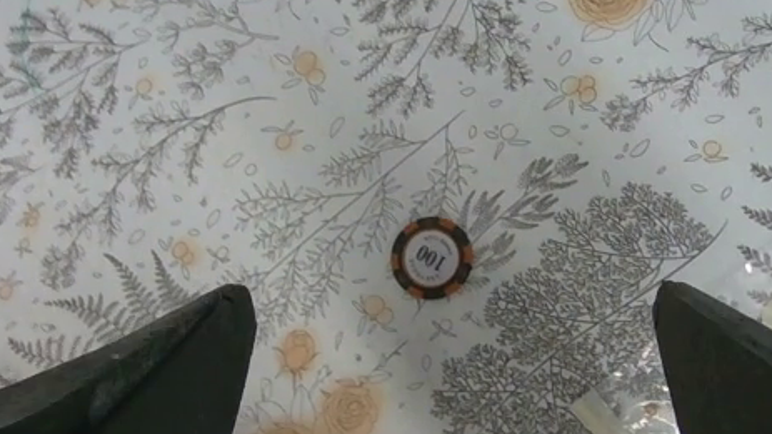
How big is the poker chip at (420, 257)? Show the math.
Real size ≈ 4.0 cm
Endpoints: (391, 257), (472, 257)
Size in the image = 472 - 391 = 81 px
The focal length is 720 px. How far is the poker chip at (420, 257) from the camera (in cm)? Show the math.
Depth = focal length · real size / size in the image = 720 · 4.0 / 81 = 35.6 cm
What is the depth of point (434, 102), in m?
0.358
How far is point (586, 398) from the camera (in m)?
0.323
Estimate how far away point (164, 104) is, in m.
0.386
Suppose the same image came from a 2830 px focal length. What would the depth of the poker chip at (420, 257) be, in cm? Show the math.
Depth = focal length · real size / size in the image = 2830 · 4.0 / 81 = 139.8 cm
